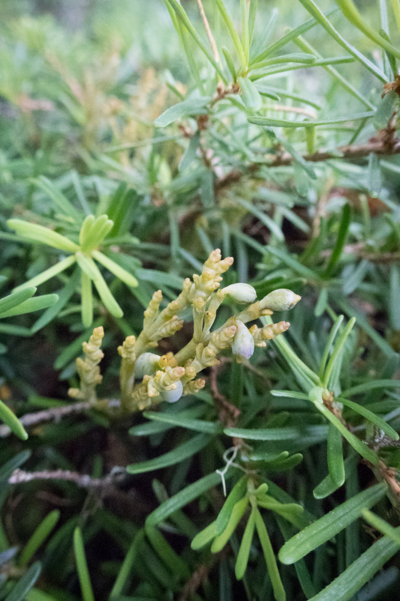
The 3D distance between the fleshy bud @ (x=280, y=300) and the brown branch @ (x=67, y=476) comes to 44 millimetres.
